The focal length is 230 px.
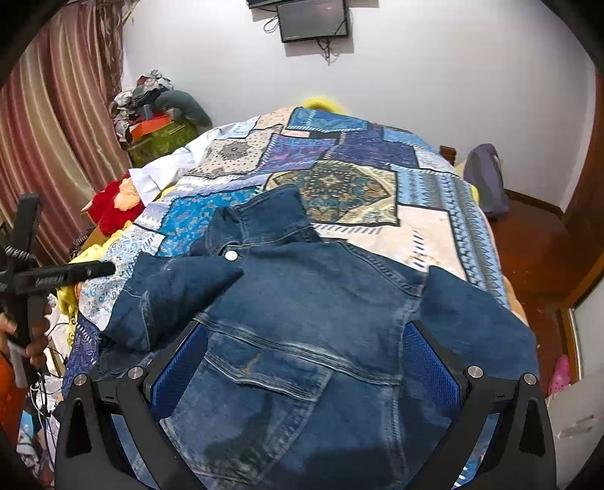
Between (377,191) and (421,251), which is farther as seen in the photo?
(377,191)

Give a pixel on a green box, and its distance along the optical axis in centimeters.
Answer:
[157,138], 122.8 centimeters

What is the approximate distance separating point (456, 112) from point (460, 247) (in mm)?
1346

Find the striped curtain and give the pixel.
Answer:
[48,142]

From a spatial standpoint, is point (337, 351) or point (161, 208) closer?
point (337, 351)

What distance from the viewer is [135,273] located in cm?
38.4

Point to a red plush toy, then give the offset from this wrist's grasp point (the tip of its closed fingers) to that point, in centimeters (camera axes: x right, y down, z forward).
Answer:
(110,210), offset (-62.4, -17.6, 40.9)

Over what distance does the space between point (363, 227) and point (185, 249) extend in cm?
35.8

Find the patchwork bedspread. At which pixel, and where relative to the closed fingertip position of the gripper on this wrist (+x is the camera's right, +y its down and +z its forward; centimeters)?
(340, 150), offset (8.4, -28.2, 37.5)

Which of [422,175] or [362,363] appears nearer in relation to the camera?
[362,363]

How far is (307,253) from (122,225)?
2.037 feet

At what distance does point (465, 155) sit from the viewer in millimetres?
1196

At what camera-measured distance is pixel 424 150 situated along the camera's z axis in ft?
1.71

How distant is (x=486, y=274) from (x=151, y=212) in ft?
2.30

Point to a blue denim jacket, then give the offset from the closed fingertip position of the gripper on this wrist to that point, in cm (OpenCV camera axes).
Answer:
[313,293], offset (0.9, 0.9, 13.5)

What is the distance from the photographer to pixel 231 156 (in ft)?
2.11

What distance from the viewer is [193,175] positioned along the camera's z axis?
1.996ft

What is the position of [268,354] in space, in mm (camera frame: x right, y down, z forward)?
(-34, 96, 208)

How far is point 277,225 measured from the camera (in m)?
0.33

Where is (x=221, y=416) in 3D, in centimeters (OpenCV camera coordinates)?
(-6.8, 13.3, 14.8)

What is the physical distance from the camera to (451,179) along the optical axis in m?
0.40

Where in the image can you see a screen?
(313, 19)

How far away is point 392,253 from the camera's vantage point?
0.951ft
